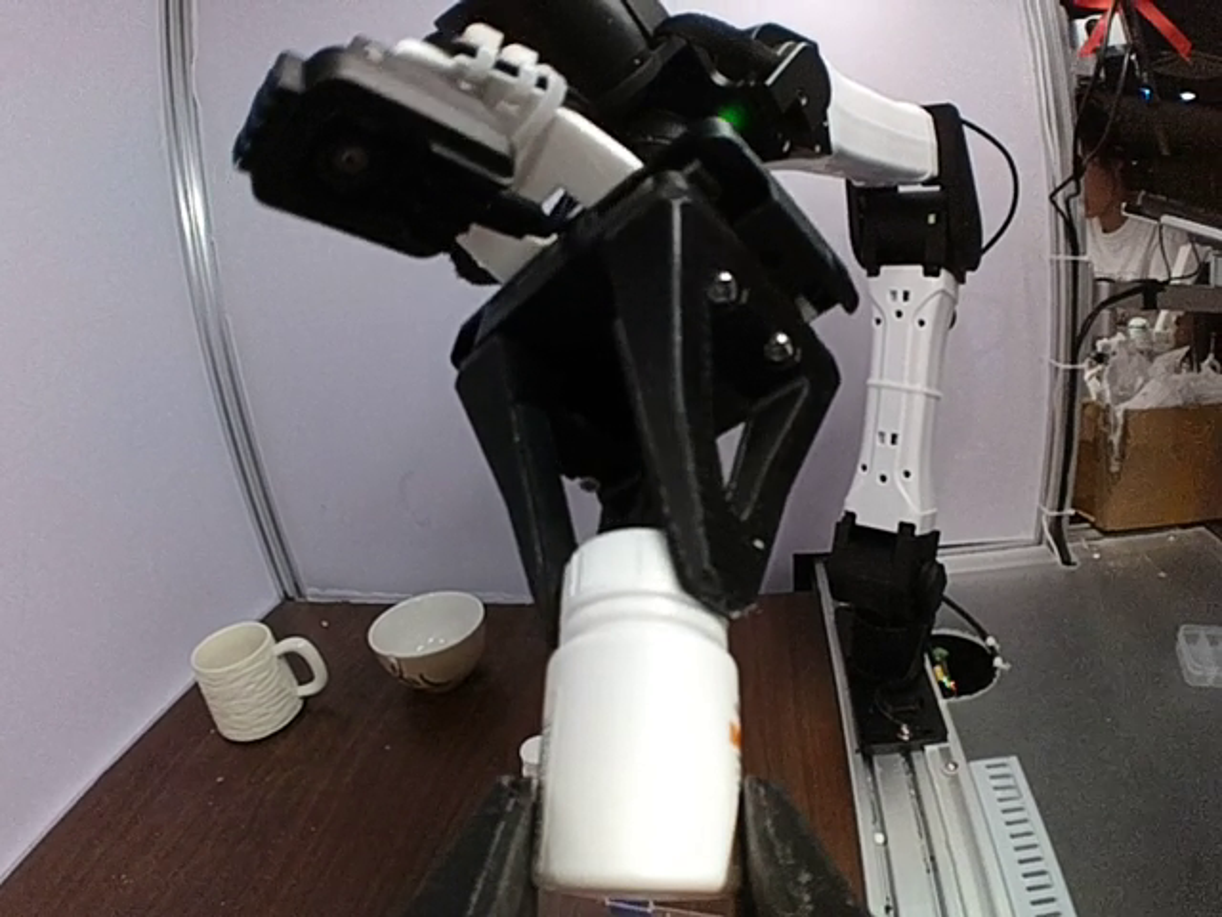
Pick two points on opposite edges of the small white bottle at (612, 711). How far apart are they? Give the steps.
Physical size ≈ 3.0 cm
Edges: (544, 708), (737, 719)
Size in pixels = √((737 − 544)² + (719 − 708)²) = 193 px
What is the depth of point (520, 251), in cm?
15.6
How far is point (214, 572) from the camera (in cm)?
71.9
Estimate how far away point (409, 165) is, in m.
0.110
